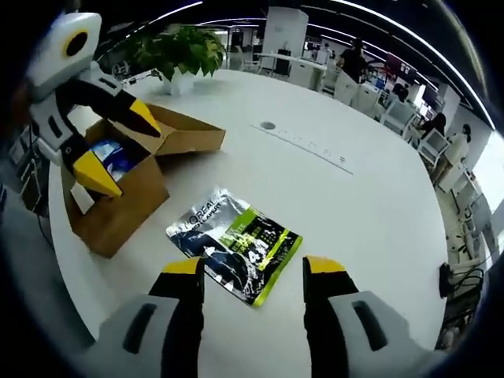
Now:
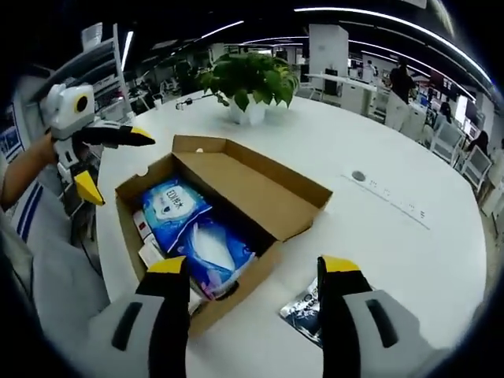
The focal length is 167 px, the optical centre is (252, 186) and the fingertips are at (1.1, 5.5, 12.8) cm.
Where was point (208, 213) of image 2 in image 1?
[120, 153]
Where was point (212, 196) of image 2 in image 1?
[124, 141]
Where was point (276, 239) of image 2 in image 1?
[150, 153]
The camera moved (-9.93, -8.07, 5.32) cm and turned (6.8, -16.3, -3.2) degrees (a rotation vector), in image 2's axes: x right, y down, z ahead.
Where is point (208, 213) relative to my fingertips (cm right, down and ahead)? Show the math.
In image 1: (120, 153)
Lens distortion: too large to triangulate
Depth ≈ 24.1 cm
Right of the camera ≈ -6.6 cm
Down from the camera ≈ 4.1 cm
From the fingertips = (right, down, depth) - fingertips = (-6.6, 4.1, 24.1) - (1.1, 5.5, 12.8) = (-7.7, -1.4, 11.3) cm
Between the fingers? no
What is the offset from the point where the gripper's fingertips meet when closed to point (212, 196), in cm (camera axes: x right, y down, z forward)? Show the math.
In image 1: (124, 141)
Lens distortion: too large to triangulate
Depth ≈ 24.6 cm
Right of the camera ≈ -6.1 cm
Down from the camera ≈ 1.6 cm
From the fingertips = (right, down, depth) - fingertips = (-6.1, 1.6, 24.6) - (1.1, 5.5, 12.8) = (-7.2, -3.9, 11.8) cm
Between the fingers? no
